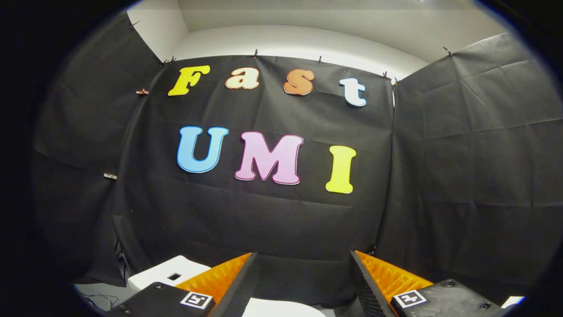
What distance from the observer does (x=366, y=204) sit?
39.11 inches

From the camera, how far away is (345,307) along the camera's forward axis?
85.1 centimetres

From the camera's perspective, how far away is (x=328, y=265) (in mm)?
925

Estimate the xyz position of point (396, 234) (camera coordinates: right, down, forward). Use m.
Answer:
(0.634, 0.481, 0.805)

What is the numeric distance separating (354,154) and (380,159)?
179mm

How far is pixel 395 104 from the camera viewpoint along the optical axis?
3.535 ft

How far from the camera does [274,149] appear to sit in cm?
108.4

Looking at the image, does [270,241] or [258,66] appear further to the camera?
[258,66]

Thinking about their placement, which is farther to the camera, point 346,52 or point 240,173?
point 346,52

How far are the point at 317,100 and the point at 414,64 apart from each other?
5.087 ft

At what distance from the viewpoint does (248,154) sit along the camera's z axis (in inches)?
42.48

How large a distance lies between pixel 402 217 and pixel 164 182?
1.470 meters

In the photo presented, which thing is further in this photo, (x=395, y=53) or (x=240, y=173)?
(x=395, y=53)

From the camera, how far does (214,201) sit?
3.340 ft

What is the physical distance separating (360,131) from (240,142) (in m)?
0.753

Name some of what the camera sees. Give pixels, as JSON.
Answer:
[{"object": "white tank", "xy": [167, 272]}]

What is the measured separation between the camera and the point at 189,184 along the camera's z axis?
1033 mm

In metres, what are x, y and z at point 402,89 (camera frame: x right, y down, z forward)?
(0.825, -0.588, 1.015)
